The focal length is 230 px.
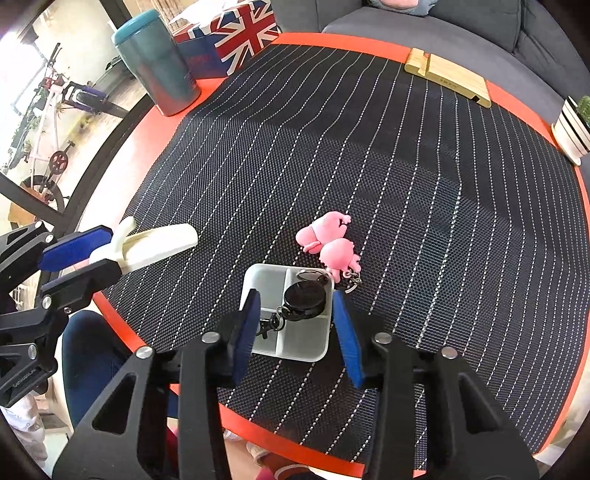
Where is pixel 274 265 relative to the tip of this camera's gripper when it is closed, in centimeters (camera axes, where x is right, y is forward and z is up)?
(-1.4, 1.4, 2.0)

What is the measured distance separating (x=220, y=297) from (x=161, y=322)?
0.062 metres

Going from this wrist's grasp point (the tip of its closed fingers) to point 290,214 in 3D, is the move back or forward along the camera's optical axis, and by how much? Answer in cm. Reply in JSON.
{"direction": "forward", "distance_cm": 3.7}

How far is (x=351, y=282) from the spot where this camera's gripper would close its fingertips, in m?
0.039

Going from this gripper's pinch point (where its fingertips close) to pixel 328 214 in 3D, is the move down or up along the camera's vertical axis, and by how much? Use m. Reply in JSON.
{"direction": "up", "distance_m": 0.053}

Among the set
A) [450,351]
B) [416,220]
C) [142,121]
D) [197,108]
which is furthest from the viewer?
[142,121]

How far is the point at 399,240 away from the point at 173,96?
0.308 metres

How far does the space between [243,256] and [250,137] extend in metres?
0.112

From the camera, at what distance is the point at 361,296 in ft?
0.461

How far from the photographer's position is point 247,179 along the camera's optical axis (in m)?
0.183

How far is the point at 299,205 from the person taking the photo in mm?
168

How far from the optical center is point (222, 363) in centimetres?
6.8

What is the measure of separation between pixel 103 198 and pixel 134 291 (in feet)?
0.527

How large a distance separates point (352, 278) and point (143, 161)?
0.269 m

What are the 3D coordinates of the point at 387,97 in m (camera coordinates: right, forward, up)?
(0.100, 0.197, 0.154)

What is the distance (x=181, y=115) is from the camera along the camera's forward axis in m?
0.243

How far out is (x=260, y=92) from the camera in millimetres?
227

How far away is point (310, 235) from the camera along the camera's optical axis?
0.487 ft

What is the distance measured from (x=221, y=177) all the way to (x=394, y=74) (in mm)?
248

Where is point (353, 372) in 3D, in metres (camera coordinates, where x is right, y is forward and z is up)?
(0.021, 0.071, -0.049)

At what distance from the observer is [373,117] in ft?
0.618

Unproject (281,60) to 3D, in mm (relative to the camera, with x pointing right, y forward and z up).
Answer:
(-20, 250, 255)

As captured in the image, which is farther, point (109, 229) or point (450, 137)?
point (450, 137)

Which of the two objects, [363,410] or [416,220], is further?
[416,220]

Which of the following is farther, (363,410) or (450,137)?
(450,137)

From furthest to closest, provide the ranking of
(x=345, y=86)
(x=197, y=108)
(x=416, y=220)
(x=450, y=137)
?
1. (x=197, y=108)
2. (x=345, y=86)
3. (x=450, y=137)
4. (x=416, y=220)

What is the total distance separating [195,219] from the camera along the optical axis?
0.590 ft
